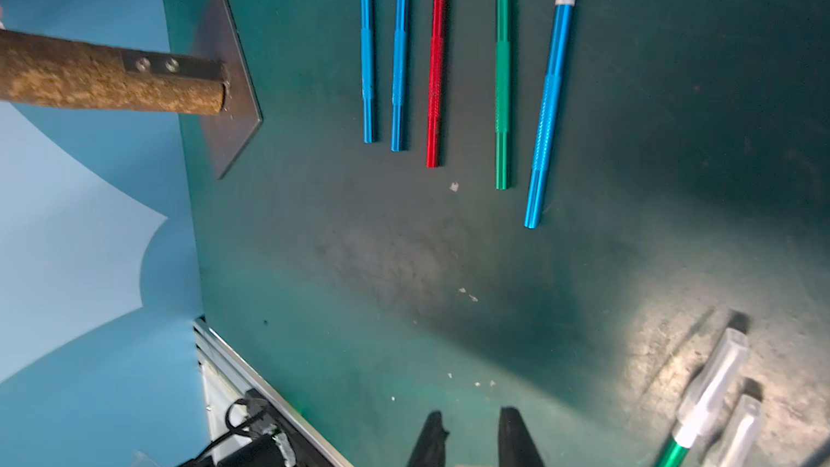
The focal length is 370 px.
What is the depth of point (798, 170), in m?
0.12
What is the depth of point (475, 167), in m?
0.20
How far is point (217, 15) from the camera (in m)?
0.37
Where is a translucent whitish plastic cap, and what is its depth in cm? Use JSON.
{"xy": [706, 392], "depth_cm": 14.1}
